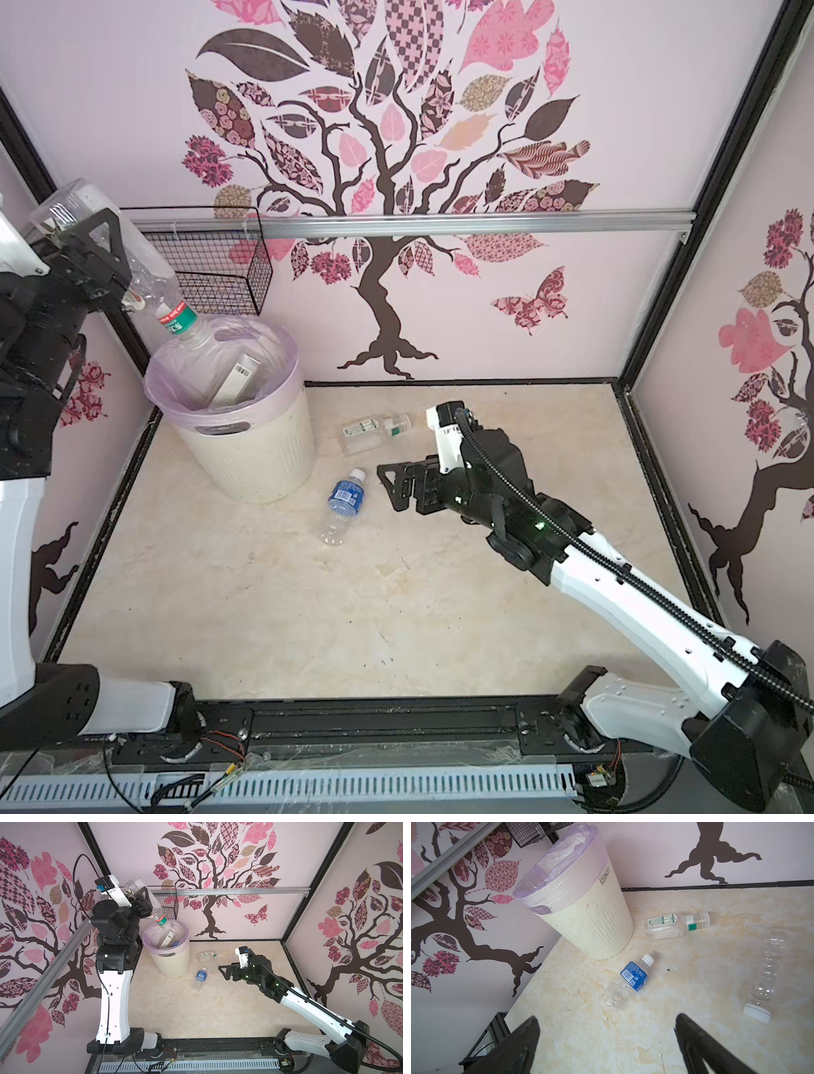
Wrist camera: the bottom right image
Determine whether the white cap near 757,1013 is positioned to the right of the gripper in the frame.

Yes.

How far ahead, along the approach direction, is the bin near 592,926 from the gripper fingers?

About 285 millimeters.

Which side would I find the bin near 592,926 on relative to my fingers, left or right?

Left.

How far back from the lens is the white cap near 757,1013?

About 255 millimeters.

